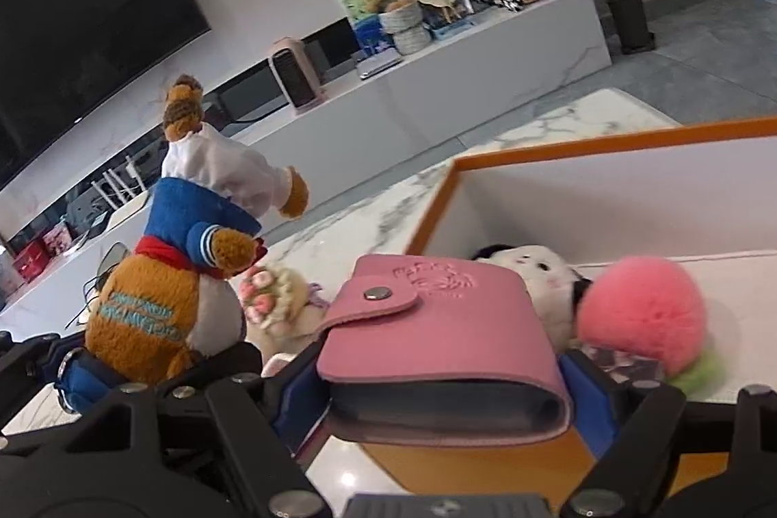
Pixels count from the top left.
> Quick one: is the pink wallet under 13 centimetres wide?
Yes
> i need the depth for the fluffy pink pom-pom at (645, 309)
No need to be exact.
Approximately 27 centimetres
